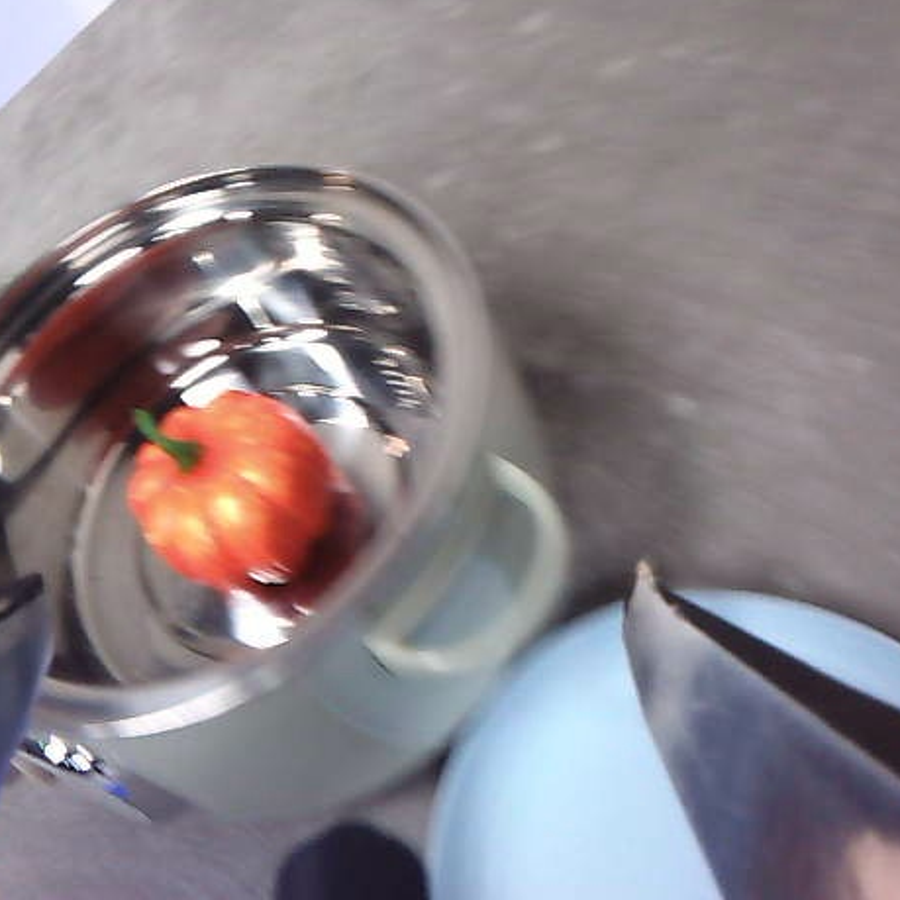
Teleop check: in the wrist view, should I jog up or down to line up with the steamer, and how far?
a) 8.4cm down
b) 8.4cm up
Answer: a) 8.4cm down
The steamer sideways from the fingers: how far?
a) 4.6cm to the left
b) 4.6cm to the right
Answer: b) 4.6cm to the right
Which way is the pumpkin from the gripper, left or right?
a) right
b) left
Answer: b) left
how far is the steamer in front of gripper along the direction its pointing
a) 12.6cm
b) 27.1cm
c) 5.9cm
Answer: a) 12.6cm
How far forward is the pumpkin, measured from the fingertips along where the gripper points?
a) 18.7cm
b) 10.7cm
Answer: a) 18.7cm
